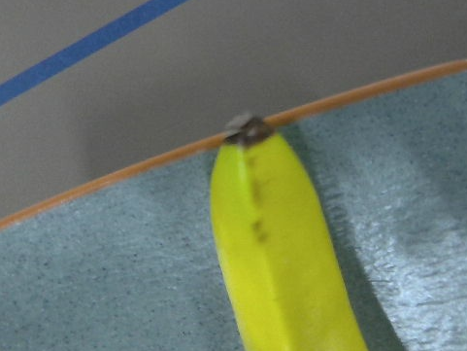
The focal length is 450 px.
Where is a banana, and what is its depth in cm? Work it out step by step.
Position in the image: (280, 268)
Opposite edges: (220, 262), (326, 228)
Size in the image = √((326 − 220)² + (262 − 228)²) = 111 px
Actual size ≈ 3.9 cm
Distance = focal length × actual size ÷ size in the image = 450 × 3.9 ÷ 111 = 15.8 cm
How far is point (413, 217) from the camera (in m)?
0.175
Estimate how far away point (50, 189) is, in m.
0.240
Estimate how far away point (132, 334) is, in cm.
18.0
